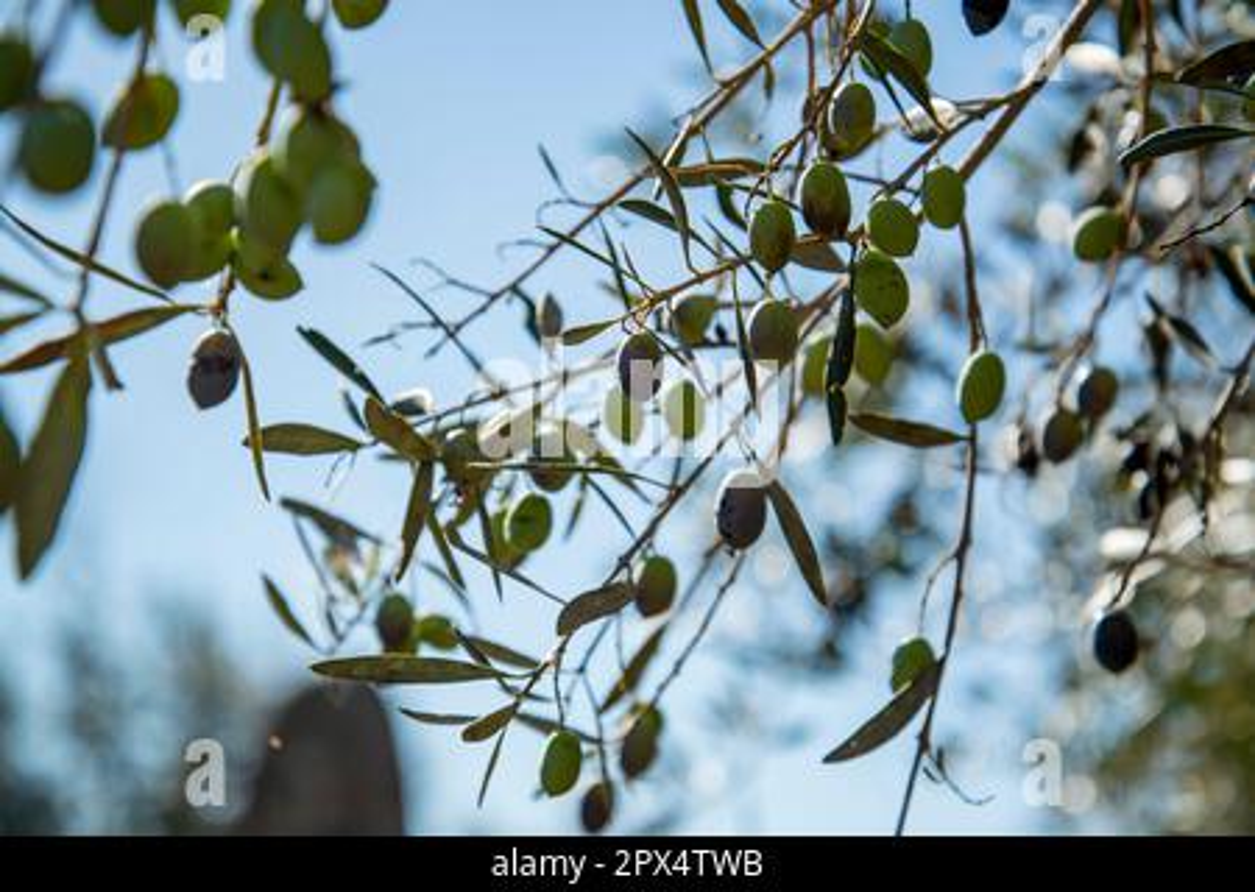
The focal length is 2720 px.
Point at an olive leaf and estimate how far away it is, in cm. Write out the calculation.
Pixel: (51, 464)
Edge pixels: (23, 578), (82, 344)
Size in the image = sqrt((82 - 23)**2 + (578 - 344)**2) = 241 px
Actual size ~ 5.1 cm
Depth = focal length * actual size / size in the image = 2720 * 5.1 / 241 = 57.6 cm
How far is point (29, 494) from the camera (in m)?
0.566
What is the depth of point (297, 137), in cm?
56.8
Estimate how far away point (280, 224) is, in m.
0.578
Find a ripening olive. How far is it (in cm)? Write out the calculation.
Pixel: (269, 204)
Edge pixels: (255, 154), (280, 252)
Size in the image = sqrt((280 - 255)**2 + (252 - 154)**2) = 101 px
Actual size ~ 2.1 cm
Depth = focal length * actual size / size in the image = 2720 * 2.1 / 101 = 56.6 cm
